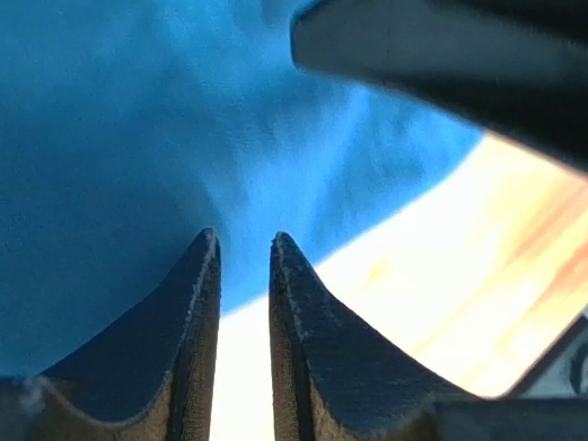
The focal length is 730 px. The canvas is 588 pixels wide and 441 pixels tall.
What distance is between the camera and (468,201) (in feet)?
1.063

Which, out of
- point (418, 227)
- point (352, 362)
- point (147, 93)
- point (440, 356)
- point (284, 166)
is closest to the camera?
point (352, 362)

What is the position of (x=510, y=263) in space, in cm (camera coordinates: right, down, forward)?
(11.0, 2.1, 38.5)

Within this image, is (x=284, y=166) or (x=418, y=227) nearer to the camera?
(x=284, y=166)

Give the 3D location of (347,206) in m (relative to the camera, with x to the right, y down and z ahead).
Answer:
(0.015, -0.004, 0.221)

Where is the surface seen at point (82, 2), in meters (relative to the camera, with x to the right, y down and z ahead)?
(-0.044, -0.045, 0.147)

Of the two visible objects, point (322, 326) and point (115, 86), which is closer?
point (322, 326)

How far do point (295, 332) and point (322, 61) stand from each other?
3.16 inches

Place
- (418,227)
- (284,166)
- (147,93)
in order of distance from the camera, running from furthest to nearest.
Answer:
(418,227) > (284,166) > (147,93)

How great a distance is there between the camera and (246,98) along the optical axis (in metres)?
0.181

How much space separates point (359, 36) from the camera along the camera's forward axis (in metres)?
0.151

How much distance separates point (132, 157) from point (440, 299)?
0.218 metres

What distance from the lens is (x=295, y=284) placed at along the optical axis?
0.377 ft

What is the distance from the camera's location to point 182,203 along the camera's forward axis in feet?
0.579

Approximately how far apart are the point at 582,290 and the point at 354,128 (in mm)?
327

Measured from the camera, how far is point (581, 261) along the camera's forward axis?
0.458 meters

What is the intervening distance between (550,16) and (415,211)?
16.7cm

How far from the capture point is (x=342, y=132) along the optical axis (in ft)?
0.677

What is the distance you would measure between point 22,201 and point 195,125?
0.044 meters

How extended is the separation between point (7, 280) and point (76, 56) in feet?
0.168

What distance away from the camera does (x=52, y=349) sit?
0.561 ft

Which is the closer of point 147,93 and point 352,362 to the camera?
point 352,362

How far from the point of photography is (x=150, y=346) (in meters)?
0.089
